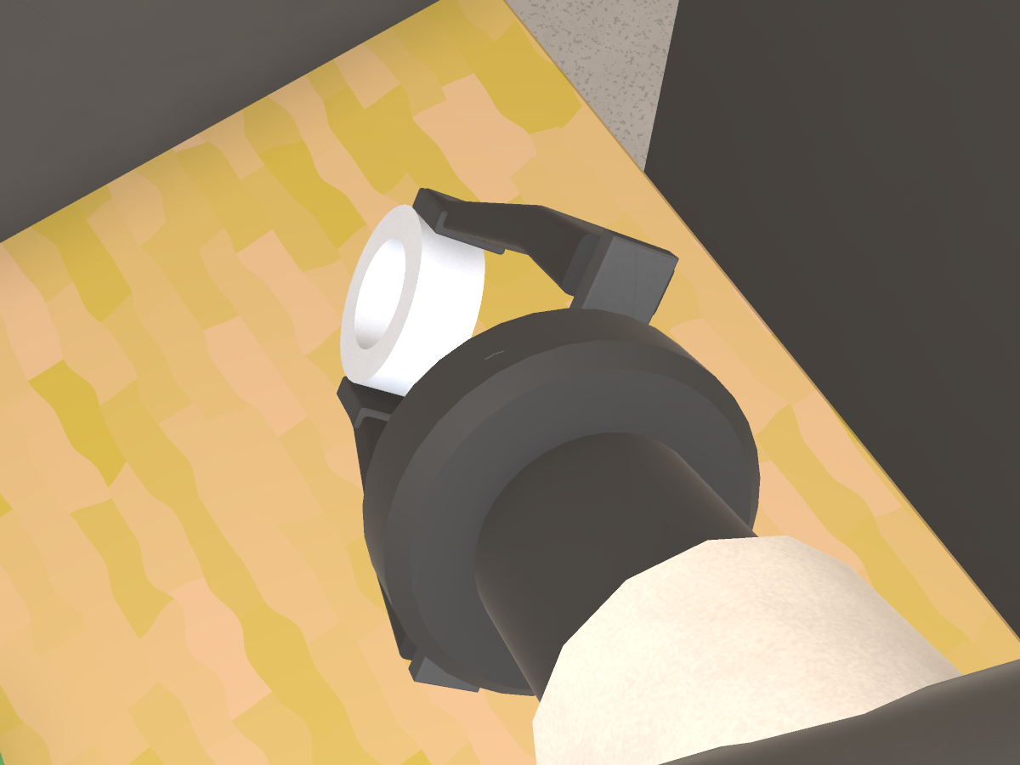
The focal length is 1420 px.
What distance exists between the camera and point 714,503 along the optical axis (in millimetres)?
252

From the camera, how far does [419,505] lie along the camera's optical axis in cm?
26.7

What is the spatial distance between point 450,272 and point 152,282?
32.7 cm

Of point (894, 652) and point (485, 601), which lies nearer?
point (894, 652)

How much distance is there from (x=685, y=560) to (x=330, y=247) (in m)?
0.476

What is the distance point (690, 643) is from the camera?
0.202m

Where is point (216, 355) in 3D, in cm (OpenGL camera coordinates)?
(-13.5, 1.2, -65.1)

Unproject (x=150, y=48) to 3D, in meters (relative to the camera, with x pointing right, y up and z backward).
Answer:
(-0.157, 0.146, -0.619)

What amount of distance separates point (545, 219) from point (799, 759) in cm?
16.6

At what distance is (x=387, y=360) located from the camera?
37.5 cm

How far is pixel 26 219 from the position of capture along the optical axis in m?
0.667

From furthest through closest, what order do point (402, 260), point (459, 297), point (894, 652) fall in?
point (402, 260) > point (459, 297) > point (894, 652)

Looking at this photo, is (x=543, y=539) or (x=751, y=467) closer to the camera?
(x=543, y=539)

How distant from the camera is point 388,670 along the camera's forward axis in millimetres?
600

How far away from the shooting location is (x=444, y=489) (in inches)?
10.50

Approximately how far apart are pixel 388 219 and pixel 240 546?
0.261m

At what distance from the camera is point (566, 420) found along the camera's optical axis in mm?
269

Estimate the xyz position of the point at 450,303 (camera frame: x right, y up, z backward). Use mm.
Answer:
(-16, 21, -374)

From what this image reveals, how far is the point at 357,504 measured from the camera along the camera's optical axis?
626mm

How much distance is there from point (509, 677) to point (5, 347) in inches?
17.14

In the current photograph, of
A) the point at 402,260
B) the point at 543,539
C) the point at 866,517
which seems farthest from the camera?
the point at 866,517

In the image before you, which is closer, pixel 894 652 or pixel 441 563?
pixel 894 652

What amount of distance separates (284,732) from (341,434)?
0.132 m
